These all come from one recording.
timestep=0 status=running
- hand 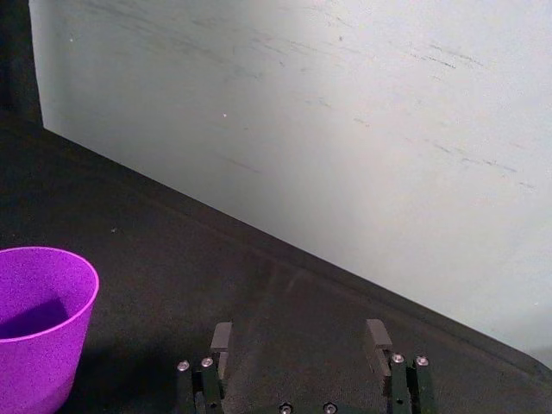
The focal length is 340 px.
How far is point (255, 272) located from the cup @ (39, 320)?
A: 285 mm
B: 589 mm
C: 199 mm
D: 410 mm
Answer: C
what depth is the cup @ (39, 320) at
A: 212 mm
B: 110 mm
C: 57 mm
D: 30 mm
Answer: A
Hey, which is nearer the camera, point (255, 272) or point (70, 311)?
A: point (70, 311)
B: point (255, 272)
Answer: A
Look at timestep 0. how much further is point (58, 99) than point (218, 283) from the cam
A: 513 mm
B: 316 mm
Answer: A
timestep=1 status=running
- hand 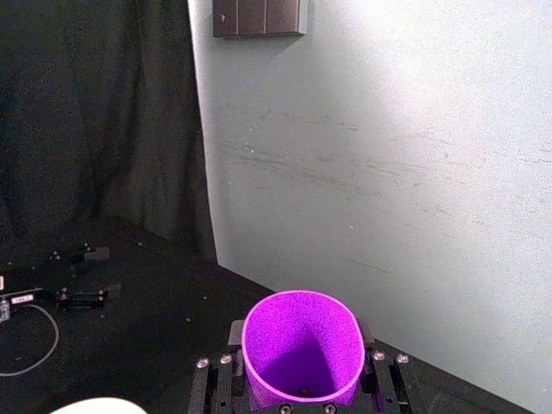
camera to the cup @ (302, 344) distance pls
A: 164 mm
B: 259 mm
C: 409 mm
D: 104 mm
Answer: A
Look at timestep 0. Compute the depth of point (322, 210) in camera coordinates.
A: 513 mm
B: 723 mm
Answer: B
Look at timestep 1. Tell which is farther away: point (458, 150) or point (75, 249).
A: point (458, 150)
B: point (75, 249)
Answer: A
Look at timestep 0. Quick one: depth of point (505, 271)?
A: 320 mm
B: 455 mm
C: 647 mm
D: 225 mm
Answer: C
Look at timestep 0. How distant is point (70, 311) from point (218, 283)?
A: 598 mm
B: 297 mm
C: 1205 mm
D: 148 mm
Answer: D
